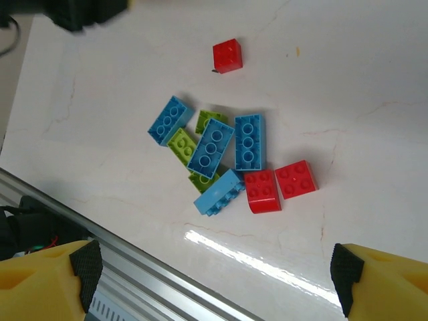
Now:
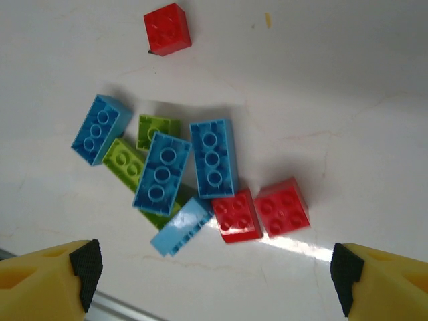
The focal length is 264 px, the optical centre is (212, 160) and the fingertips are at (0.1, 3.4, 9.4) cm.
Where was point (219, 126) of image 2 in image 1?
[256, 121]
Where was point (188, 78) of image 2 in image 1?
[237, 89]
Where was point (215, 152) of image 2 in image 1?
[251, 137]
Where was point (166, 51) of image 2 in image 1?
[224, 69]
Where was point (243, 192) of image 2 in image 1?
[268, 169]
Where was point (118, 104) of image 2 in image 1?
[185, 104]
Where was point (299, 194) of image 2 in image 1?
[311, 172]
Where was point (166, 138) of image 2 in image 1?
[218, 122]
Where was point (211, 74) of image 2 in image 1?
[254, 86]
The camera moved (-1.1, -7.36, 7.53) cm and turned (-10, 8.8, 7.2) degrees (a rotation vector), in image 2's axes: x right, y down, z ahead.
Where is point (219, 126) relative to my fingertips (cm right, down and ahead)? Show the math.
In image 1: (256, 121)
Lens distortion: small
Corrected for the turn = (256, 121) rotated by (10, -8.8, -7.2) degrees = (208, 70)
Parallax in y = 70 - 126 = -56 px
Pixels from centre = 70 - 160 = -90 px
Depth = (focal length × move down - pixels from centre × move ahead) / parallax = (264 × (-7.36) - (-90) × 7.53) / (-56) = (-1943.04 - (-677.7)) / (-56) = -1265.34 / (-56) = 22.6 cm
Right of the camera = (x - centre x) × depth / focal length = (219 - 212) × 22.6 / 264 = 0.6 cm
Down from the camera = (y - centre y) × depth / focal length = (126 - 160) × 22.6 / 264 = -2.9 cm
Offset = (right, down, depth) - fingertips = (0.6, -2.9, 22.6) - (0.1, 3.4, 9.4) = (0.5, -6.3, 13.2) cm
Between the fingers? no
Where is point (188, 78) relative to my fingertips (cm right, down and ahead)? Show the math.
In image 1: (237, 89)
Lens distortion: small
Corrected for the turn = (237, 89) rotated by (10, -8.8, -7.2) degrees = (184, 36)
Parallax in y = 36 - 78 = -42 px
Pixels from centre = 36 - 160 = -124 px
Depth = (focal length × move down - pixels from centre × move ahead) / parallax = (264 × (-7.36) - (-124) × 7.53) / (-42) = (-1943.04 - (-933.72)) / (-42) = -1009.32 / (-42) = 24.0 cm
Right of the camera = (x - centre x) × depth / focal length = (188 - 212) × 24.0 / 264 = -2.2 cm
Down from the camera = (y - centre y) × depth / focal length = (78 - 160) × 24.0 / 264 = -7.5 cm
Offset = (right, down, depth) - fingertips = (-2.2, -7.5, 24.0) - (0.1, 3.4, 9.4) = (-2.3, -10.9, 14.6) cm
Between the fingers? no
